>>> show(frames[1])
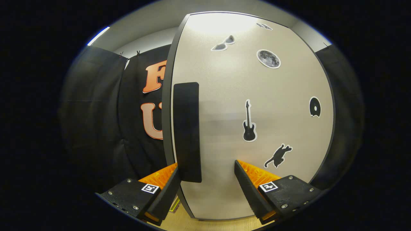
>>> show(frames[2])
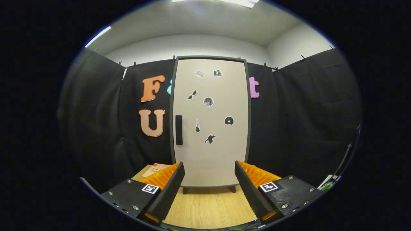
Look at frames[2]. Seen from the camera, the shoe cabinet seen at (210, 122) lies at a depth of 46.9 centimetres.
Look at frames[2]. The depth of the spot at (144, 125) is 100.9 centimetres.
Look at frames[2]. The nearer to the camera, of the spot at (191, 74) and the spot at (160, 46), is the spot at (191, 74).
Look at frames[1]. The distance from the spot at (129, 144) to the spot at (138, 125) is 22.4 centimetres.
